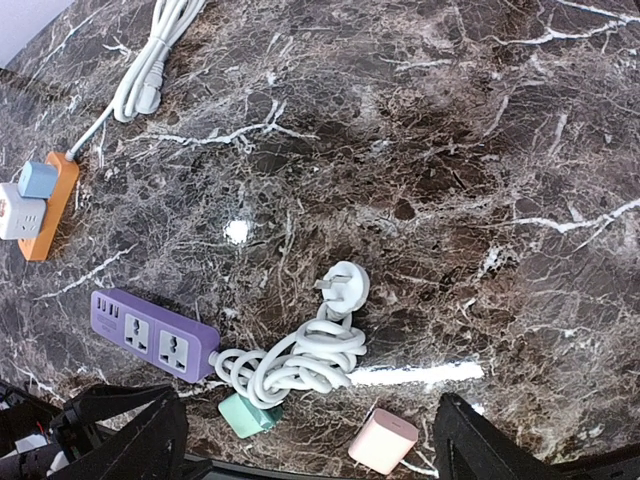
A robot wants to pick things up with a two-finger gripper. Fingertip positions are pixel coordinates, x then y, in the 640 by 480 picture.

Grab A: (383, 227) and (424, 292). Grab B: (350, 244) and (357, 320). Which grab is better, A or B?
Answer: B

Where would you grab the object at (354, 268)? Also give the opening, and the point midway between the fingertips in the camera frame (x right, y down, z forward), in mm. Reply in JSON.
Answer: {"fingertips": [[330, 252], [370, 315]], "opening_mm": 56, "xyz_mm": [30, 32, 252]}

